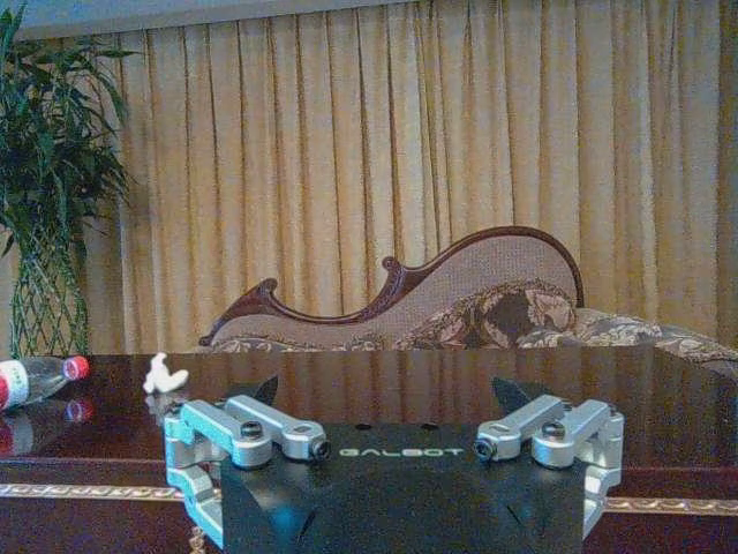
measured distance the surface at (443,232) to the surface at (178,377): 203.3 cm
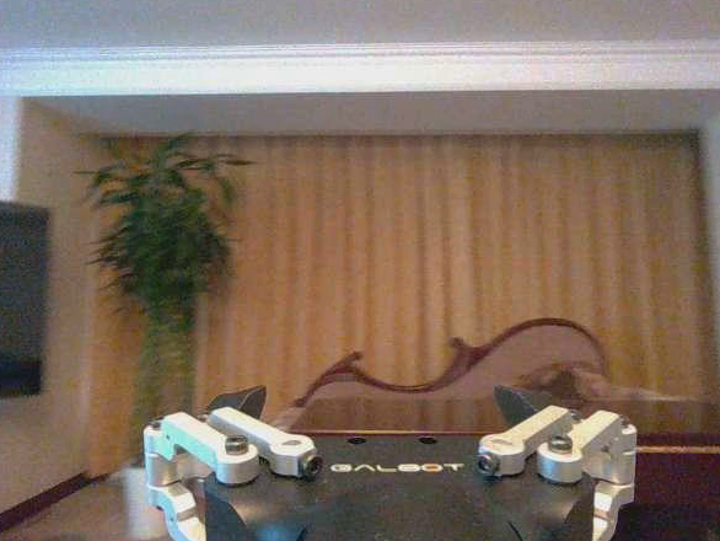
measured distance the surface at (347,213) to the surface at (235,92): 107.5 cm
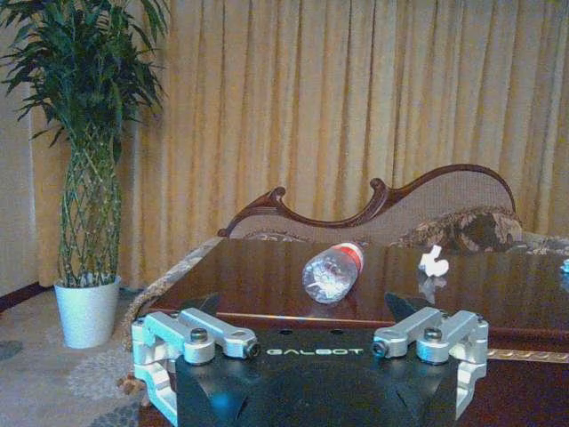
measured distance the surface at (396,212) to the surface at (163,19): 183.0 cm
